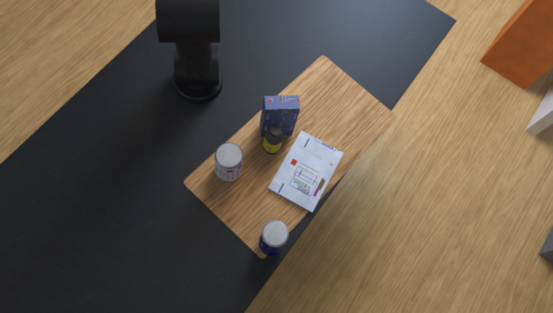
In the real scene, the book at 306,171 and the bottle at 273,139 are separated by 0.14 meters, point to point.
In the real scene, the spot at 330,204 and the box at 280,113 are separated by 0.99 meters, point to point.
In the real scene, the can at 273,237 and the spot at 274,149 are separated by 0.28 meters, point to point.
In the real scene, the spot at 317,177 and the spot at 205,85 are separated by 0.41 meters, point to point.
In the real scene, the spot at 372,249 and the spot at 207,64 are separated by 1.24 meters, point to point.
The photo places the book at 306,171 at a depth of 1.39 meters.
